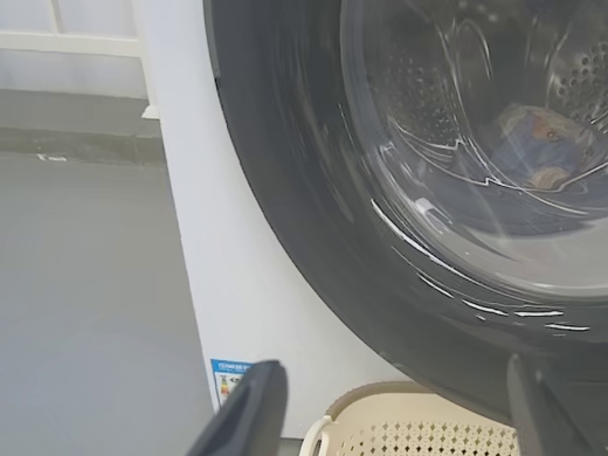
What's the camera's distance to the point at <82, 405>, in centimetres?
63.4 cm.
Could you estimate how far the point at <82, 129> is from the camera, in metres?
Maybe 1.103 m.
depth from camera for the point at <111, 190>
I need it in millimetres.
The depth is 1035 mm.
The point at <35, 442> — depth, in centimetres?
I'd say 58.9 cm.
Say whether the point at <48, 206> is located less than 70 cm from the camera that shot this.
No
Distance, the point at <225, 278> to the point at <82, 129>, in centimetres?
Looks like 67.0 cm.
